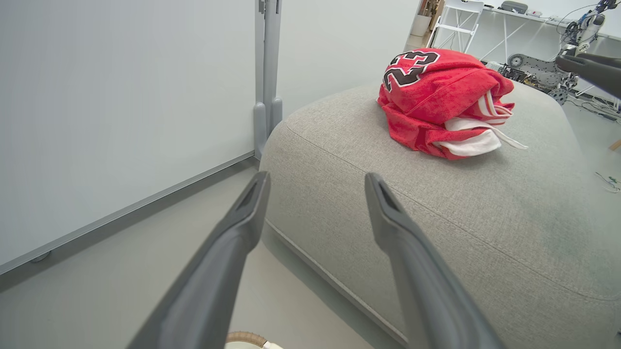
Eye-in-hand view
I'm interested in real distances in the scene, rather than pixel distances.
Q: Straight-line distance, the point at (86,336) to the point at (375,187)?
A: approx 59.1 cm
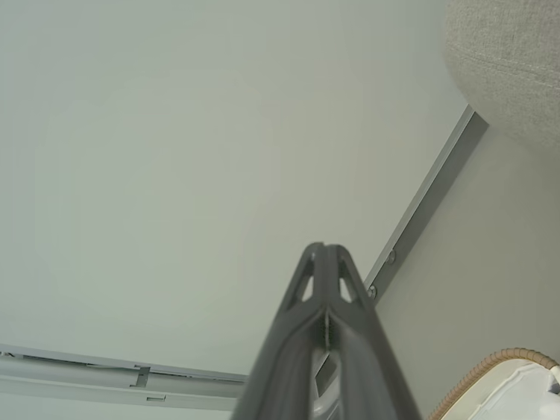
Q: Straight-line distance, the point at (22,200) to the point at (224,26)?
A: approx 43.9 cm
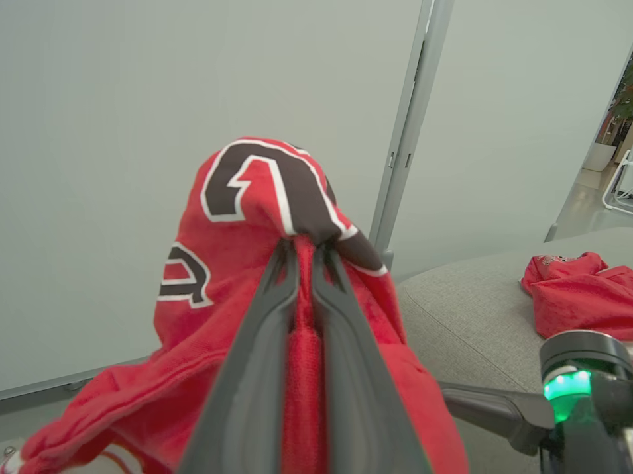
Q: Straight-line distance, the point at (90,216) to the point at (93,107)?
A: approx 16.3 cm
